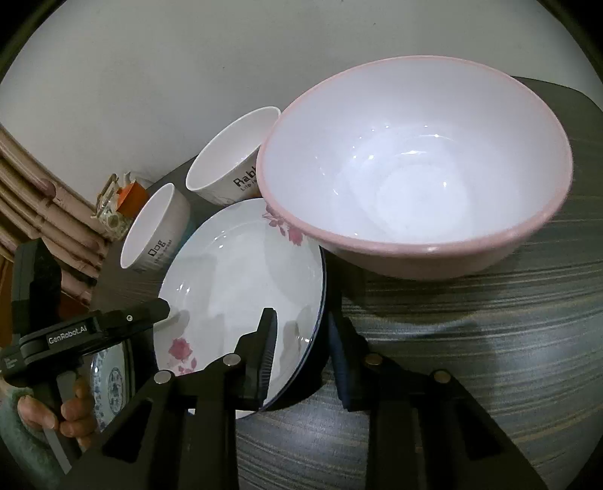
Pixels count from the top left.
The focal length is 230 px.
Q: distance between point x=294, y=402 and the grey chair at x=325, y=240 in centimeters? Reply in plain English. I can't spot any grey chair.
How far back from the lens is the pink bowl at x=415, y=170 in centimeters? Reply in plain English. The pink bowl at x=415, y=170 sits about 14.1cm away.
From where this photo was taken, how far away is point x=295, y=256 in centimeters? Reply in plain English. Approximately 14.8cm.
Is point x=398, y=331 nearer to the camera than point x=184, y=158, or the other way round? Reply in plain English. Point x=398, y=331 is closer to the camera.
